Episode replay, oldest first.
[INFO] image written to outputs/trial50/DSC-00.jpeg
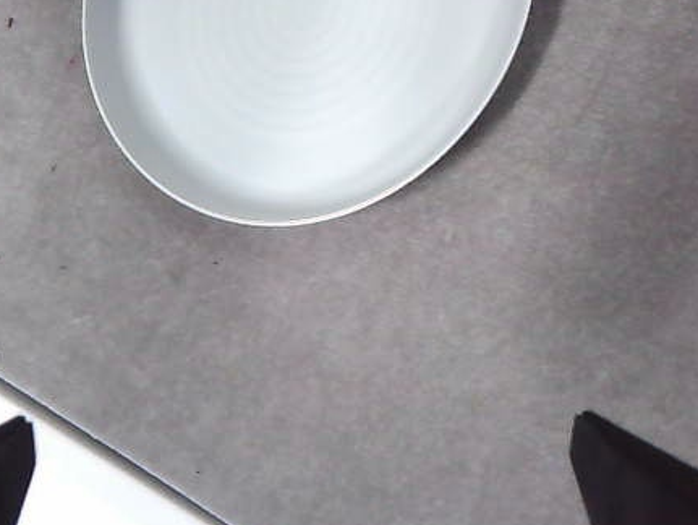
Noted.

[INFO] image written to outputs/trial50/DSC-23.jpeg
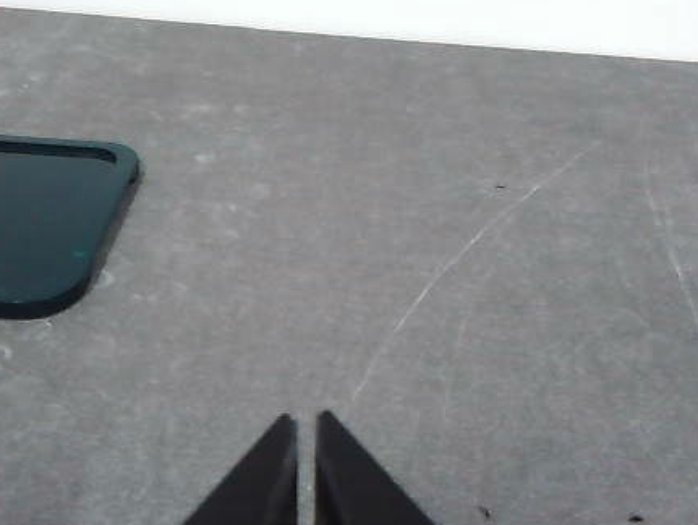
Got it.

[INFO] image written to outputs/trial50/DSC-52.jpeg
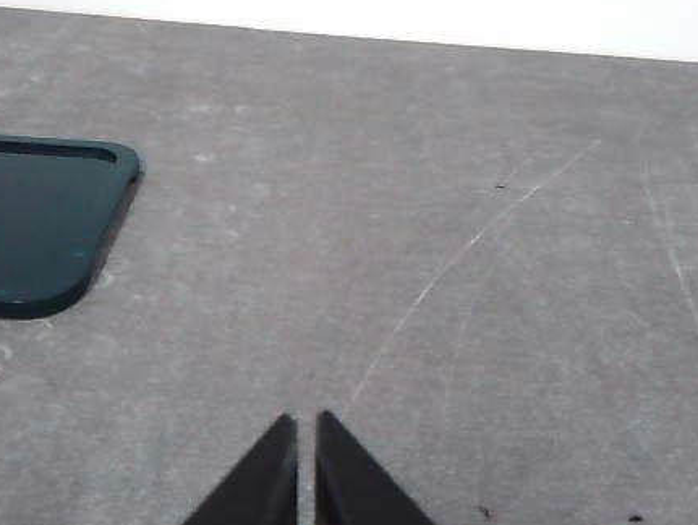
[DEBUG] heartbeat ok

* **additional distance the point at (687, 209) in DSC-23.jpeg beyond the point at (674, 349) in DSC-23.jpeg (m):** 0.12
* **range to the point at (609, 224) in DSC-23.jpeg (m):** 0.44
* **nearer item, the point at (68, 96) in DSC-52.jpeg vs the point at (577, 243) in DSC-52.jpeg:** point at (577, 243) in DSC-52.jpeg
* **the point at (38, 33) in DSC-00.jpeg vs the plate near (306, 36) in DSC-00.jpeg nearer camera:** plate near (306, 36) in DSC-00.jpeg
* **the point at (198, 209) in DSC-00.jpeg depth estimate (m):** 0.28
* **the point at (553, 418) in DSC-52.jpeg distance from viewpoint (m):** 0.30
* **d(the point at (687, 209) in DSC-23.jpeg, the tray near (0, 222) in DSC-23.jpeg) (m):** 0.40
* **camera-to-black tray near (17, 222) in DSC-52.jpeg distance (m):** 0.36
